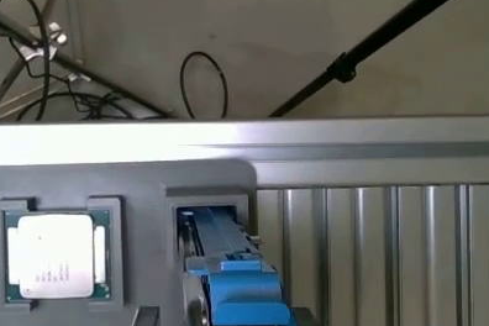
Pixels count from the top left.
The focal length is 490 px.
Does a 60 millimeters opening suffice to grasp the square silver processor chip at [52, 245] across its width?
(A) Yes
(B) No
=> (A) Yes
The square silver processor chip at [52, 245] is how far from the camera?
(A) 244 millimeters
(B) 501 millimeters
=> (A) 244 millimeters
